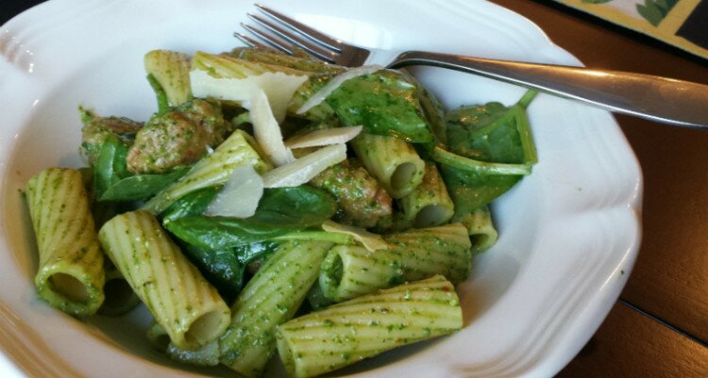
To fit around the penne pasta at (65, 242), the fingers should spread 0.7 inches.
In real life, the penne pasta at (65, 242) is about 1.8 inches long.
For the pasta tube at (396, 261), the width is 0.6 inches.
The estimated length of the shaved parmesan cheese at (248, 87) is 1.4 inches.
Taking its longest dimension, the pasta tube at (396, 261) measures about 1.9 inches.
